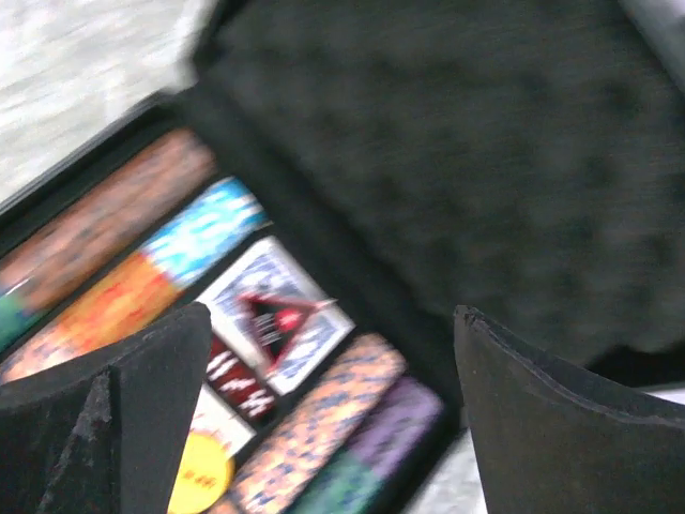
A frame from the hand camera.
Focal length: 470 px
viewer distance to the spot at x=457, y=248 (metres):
0.28
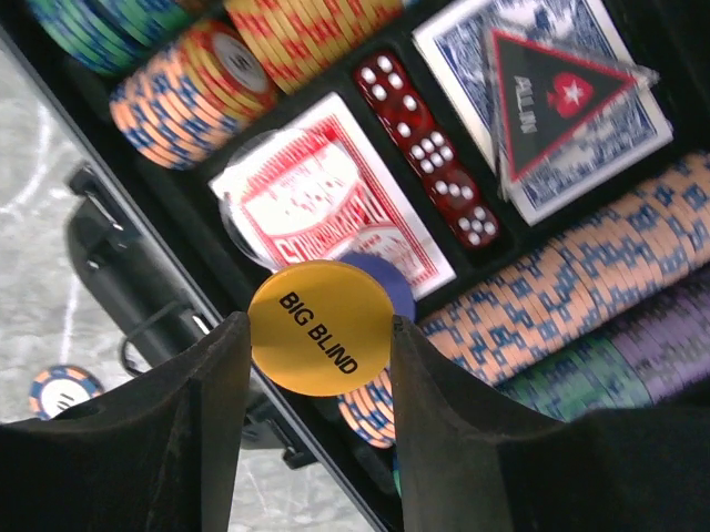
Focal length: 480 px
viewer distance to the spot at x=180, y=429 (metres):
0.08
